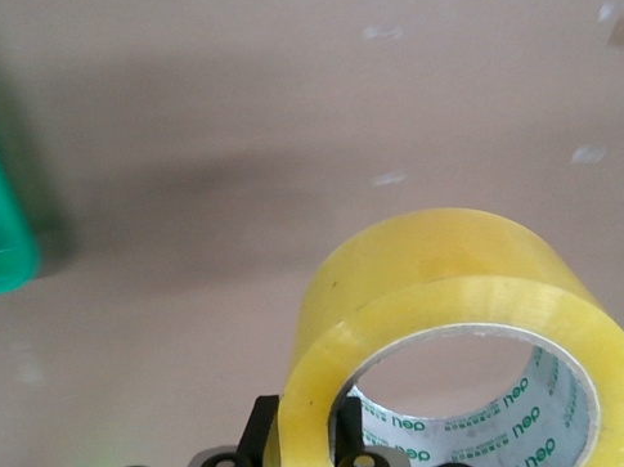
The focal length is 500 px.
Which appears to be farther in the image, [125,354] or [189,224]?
[125,354]

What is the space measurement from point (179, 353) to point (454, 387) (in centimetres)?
32.6

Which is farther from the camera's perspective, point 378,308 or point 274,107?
point 274,107

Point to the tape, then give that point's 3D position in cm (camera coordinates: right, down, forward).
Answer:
[466, 306], at (3.6, 1.7, 11.4)

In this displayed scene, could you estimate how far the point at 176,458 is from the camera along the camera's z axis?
0.587 metres

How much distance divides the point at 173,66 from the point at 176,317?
0.238 metres

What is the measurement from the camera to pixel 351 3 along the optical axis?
385mm

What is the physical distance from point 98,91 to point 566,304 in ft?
1.240

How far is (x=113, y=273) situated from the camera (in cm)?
46.5

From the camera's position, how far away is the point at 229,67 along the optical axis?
39.6cm

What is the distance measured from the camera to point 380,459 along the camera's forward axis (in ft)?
0.384

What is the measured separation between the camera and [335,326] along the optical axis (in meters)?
0.118

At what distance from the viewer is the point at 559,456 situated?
0.142 metres

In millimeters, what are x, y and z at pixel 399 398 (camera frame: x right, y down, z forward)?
(105, 198, 592)

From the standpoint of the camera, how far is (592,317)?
115 millimetres

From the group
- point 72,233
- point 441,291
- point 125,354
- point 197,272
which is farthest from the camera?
point 125,354

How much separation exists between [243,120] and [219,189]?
0.066 meters

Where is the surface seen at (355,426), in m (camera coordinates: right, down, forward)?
(0.012, 0.054, 0.138)
